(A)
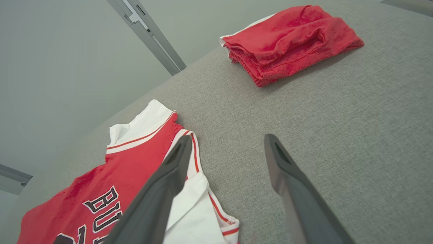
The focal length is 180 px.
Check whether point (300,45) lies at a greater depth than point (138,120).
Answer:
No
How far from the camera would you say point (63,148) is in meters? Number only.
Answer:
0.896
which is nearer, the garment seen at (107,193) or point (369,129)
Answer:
point (369,129)
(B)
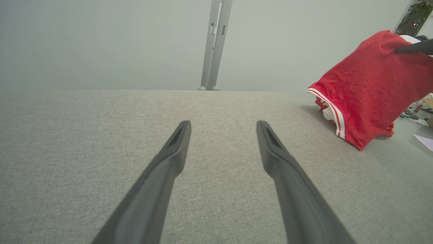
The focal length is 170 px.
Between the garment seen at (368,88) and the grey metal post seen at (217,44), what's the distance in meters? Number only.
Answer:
0.520
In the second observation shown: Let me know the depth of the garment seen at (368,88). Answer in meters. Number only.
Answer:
0.327
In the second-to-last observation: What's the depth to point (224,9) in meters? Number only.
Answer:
0.654
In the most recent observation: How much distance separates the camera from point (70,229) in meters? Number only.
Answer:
0.143
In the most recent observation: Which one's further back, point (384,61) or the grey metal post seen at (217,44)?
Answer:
grey metal post seen at (217,44)
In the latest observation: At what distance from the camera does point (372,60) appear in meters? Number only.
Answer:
0.319
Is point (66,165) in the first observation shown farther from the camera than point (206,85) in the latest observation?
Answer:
No
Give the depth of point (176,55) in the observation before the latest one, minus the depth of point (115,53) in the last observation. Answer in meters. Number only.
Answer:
0.162
